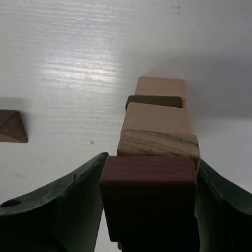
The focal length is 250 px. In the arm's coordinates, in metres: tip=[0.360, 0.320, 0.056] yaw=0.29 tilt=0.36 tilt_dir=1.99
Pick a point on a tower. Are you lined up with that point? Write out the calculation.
Tower: pixel (157, 118)
Where the gripper would land: (148, 160)
Error right in the picture ≈ 0.007 m
Error up in the picture ≈ 0.039 m
Picture right, in the arm's axes = (cos(yaw), sin(yaw)) = (cos(0.29), sin(0.29)) = (0.958, 0.286)
Picture up, in the arm's axes = (-sin(yaw), cos(yaw)) = (-0.286, 0.958)
Move = error right × picture right + error up × picture up = 0.007 × (0.958, 0.286) + 0.039 × (-0.286, 0.958) = (-0.004, 0.039) m
Target = tip + move = (0.360, 0.320) + (-0.004, 0.039) = (0.356, 0.359) m
Length of the move = √((-0.004)² + 0.039²) = 0.039 m
Lined up (within 0.02 m)? 0.039 ≥ 0.02, so no
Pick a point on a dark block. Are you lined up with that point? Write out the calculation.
Dark block: pixel (147, 191)
Where the gripper would land: (148, 160)
Error right in the picture ≈ 0.006 m
Error up in the picture ≈ 0.035 m (measured in the arm's xy plane; from this camera angle, the point appears below the landing spot)
Picture right, in the arm's axes = (cos(yaw), sin(yaw)) = (cos(0.29), sin(0.29)) = (0.958, 0.286)
Picture up, in the arm's axes = (-sin(yaw), cos(yaw)) = (-0.286, 0.958)
Move = error right × picture right + error up × picture up = 0.006 × (0.958, 0.286) + 0.035 × (-0.286, 0.958) = (-0.004, 0.035) m
Target = tip + move = (0.360, 0.320) + (-0.004, 0.035) = (0.356, 0.355) m
Length of the move = √((-0.004)² + 0.035²) = 0.035 m
Lined up (within 0.02 m)? 0.035 ≥ 0.02, so no
